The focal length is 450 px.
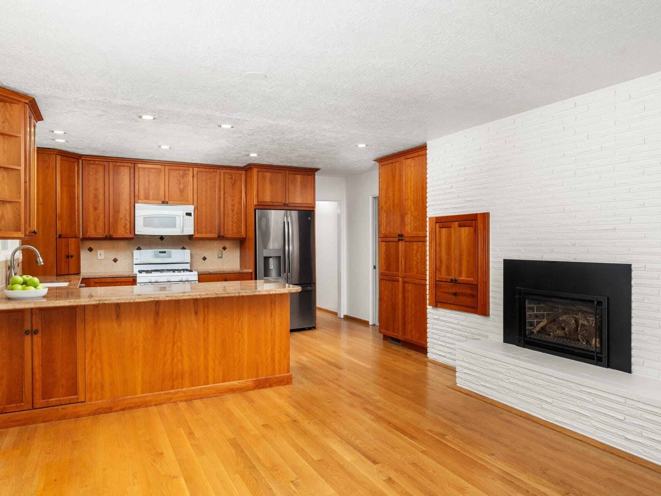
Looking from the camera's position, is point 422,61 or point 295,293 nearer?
point 422,61

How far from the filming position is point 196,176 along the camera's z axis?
6445 millimetres

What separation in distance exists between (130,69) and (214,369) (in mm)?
2471

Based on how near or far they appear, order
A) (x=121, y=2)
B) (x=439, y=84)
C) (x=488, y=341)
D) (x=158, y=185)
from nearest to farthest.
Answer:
(x=121, y=2)
(x=439, y=84)
(x=488, y=341)
(x=158, y=185)

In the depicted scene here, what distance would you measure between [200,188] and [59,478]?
4.51 metres

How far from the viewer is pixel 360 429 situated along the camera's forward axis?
10.5 ft

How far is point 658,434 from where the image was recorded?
2.69 m

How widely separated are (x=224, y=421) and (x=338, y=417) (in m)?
0.85

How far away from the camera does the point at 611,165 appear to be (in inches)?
132

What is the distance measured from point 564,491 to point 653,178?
215 centimetres

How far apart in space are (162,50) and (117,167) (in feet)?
12.6

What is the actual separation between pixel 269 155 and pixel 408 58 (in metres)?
3.33

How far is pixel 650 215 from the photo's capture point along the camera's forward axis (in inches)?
123

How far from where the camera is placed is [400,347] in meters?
5.70

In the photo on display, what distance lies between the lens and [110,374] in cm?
359

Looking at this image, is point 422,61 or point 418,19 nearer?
point 418,19

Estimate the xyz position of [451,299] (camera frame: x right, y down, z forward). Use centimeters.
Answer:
(127, 54, 475)

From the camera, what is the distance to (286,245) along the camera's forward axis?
6.58m

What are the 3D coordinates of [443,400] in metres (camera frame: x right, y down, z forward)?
(0.95, 1.27, 3.79)

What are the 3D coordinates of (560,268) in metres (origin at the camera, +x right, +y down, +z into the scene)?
(1.85, 0.16, 3.64)

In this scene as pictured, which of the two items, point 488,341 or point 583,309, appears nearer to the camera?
point 583,309

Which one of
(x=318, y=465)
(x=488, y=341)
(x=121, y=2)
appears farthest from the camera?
(x=488, y=341)

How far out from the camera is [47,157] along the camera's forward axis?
5.35m
